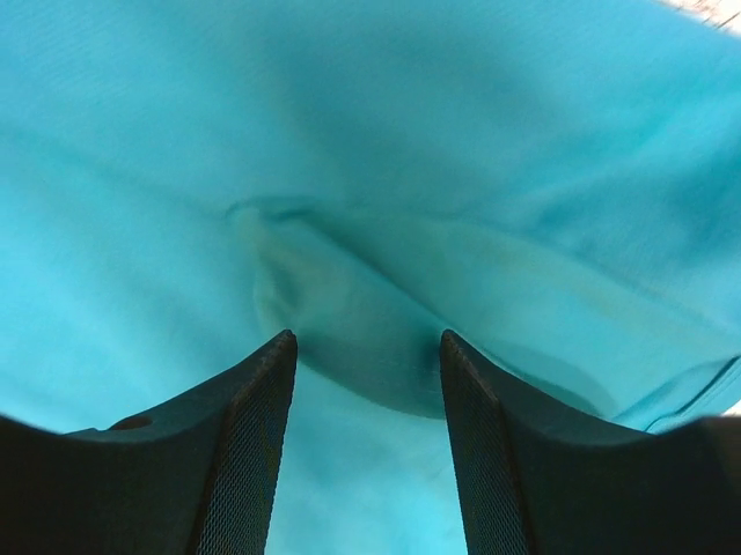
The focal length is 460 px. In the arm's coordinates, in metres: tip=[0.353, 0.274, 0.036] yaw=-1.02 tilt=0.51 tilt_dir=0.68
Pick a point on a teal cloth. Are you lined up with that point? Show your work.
Teal cloth: pixel (361, 176)
Going straight down, the gripper lands at: (368, 331)
Gap right in the image: about -0.003 m
Gap up in the image: about 0.051 m
Image right, in the arm's axes = (cos(yaw), sin(yaw)) = (cos(-1.02), sin(-1.02)) = (0.523, -0.852)
Image up, in the arm's axes = (-sin(yaw), cos(yaw)) = (0.852, 0.523)
Move = gap right * image right + gap up * image up = -0.003 * (0.523, -0.852) + 0.051 * (0.852, 0.523) = (0.042, 0.029) m
Target = tip + move = (0.353, 0.274) + (0.042, 0.029) = (0.395, 0.303) m
Length of the move = sqrt(0.042^2 + 0.029^2) = 0.051 m
Lined up (within 0.02 m)? 0.051 >= 0.02, so no
